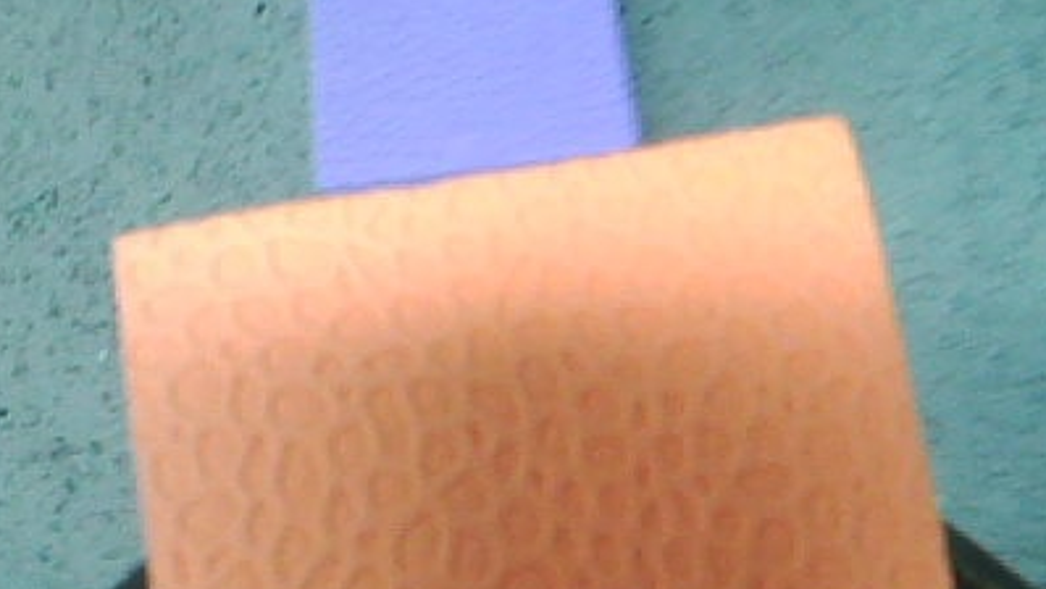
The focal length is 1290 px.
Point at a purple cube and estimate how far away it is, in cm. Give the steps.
Pixel: (471, 40)
Endpoints: (311, 67), (622, 26)
Size in the image = √((622 - 311)² + (67 - 26)²) = 314 px
True size ≈ 6.0 cm
Depth = focal length · true size / size in the image = 1290 · 6.0 / 314 = 24.6 cm
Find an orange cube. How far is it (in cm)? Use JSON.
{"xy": [545, 558], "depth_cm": 9.3}
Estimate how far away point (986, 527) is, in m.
0.260
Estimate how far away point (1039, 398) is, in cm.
27.1
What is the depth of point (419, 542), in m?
0.092
